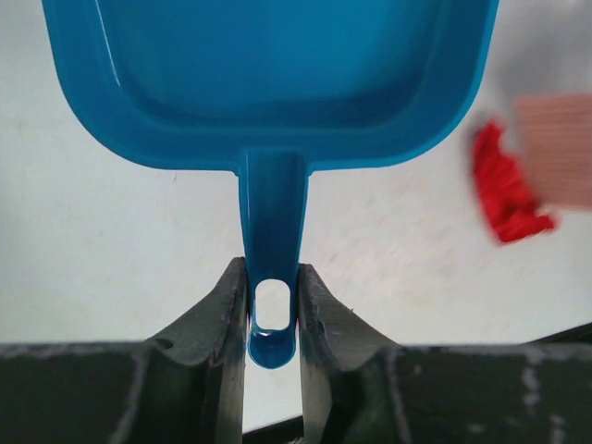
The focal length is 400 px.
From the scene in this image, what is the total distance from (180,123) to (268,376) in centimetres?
28.7

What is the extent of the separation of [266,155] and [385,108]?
0.145ft

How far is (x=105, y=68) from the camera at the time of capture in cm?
12.1

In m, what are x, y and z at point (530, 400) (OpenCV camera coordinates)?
(0.018, 0.014, 0.031)

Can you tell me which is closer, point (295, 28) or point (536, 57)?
point (295, 28)

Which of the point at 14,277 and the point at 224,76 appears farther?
the point at 14,277

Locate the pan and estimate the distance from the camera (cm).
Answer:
[267,75], 13.0 cm

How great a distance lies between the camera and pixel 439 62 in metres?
0.126

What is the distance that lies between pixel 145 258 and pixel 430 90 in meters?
0.254

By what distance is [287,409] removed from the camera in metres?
0.374

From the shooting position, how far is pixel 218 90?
0.429 ft

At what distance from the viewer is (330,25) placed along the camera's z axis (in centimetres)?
12.5

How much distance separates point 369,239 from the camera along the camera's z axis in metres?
0.350

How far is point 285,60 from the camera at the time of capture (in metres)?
0.129

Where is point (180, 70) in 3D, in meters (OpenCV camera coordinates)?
(-0.038, -0.049, 0.128)

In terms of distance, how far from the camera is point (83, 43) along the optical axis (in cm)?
11.1

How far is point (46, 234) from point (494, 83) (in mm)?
380

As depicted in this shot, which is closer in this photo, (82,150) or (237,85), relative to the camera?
(237,85)
